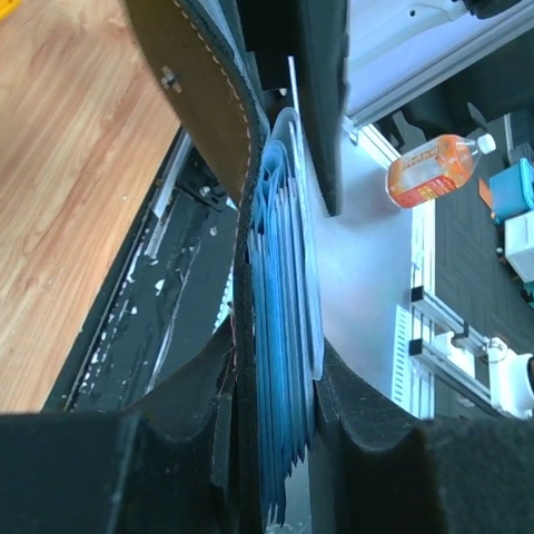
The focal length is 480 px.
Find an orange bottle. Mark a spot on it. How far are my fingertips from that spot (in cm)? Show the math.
Where the fingertips would meet: at (278, 332), depth ≈ 14.9 cm
Orange bottle: at (431, 171), depth ≈ 88.1 cm
Forward = object depth - fingertip depth = 88.1 - 14.9 = 73.2 cm
Right of the fingertips ≈ 27.6 cm
Down from the fingertips ≈ -20.2 cm
Distance = √(forward² + right² + down²) = √(73.2² + 27.6² + (-20.2)²) = 80.8 cm
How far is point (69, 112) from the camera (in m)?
0.503
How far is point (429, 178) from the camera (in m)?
0.880
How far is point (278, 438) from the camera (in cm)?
9.6
